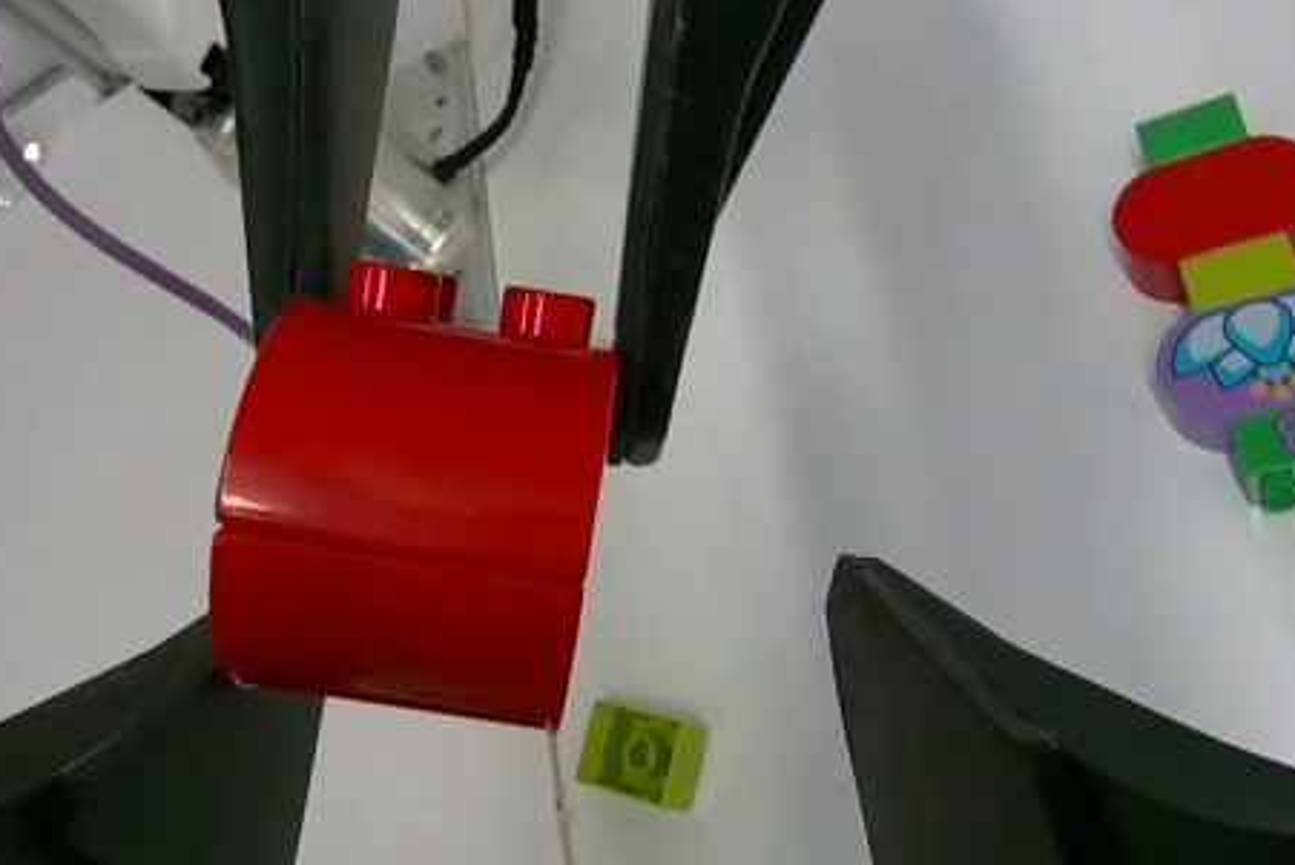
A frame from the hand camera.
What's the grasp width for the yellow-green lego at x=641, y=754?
about 3.0 cm

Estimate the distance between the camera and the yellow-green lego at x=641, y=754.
about 42.2 cm

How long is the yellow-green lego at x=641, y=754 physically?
about 4.3 cm

